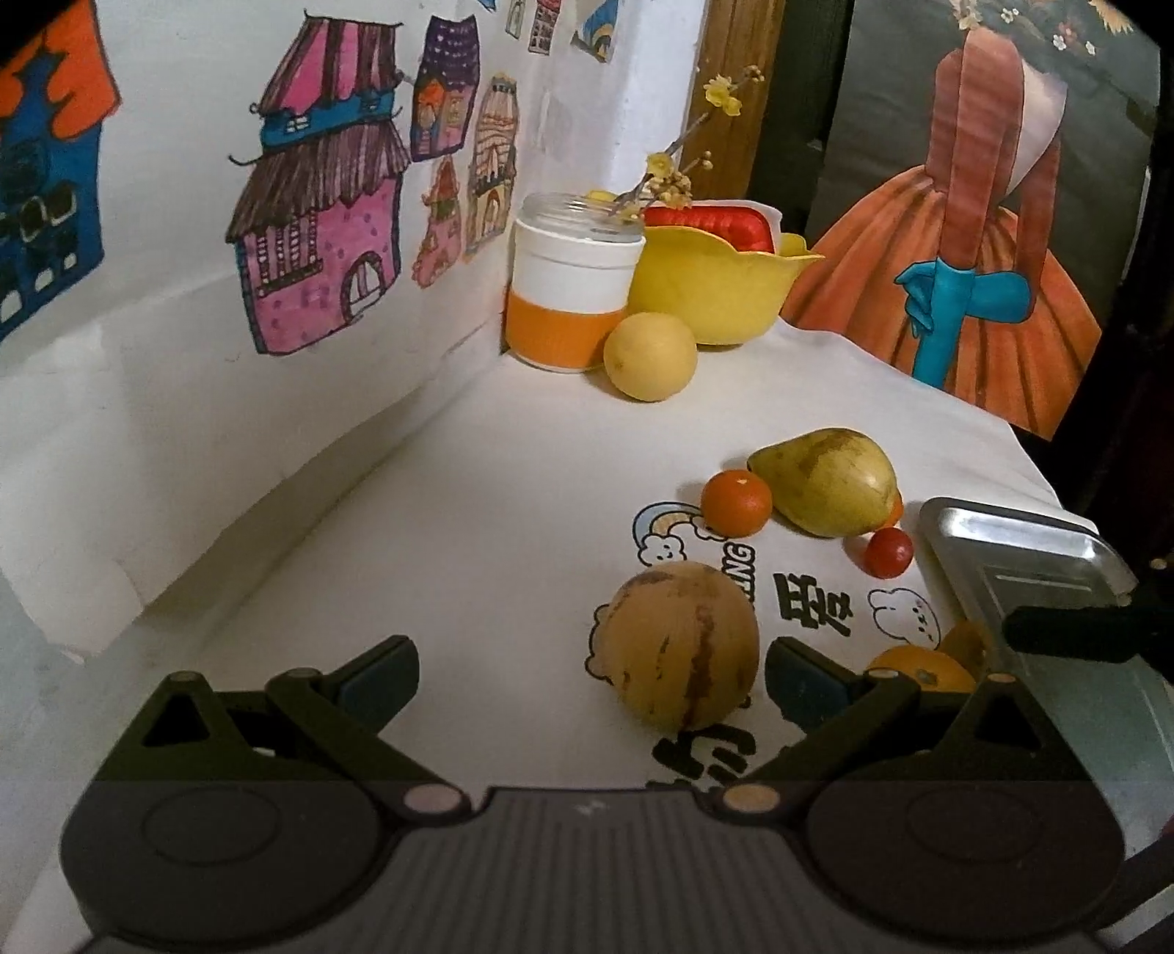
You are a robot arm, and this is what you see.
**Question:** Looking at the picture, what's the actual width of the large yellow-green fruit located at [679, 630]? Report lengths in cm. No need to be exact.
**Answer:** About 5 centimetres, judging by the image.

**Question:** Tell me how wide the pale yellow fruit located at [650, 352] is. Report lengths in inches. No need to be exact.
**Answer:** About 2 inches.

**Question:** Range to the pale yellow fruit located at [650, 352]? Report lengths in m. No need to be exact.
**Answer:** Approximately 0.31 metres.

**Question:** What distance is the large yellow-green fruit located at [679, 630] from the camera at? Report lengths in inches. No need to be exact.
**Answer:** The depth is 6 inches.

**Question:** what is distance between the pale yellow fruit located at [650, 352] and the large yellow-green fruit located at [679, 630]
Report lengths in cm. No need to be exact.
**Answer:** Around 21 centimetres.

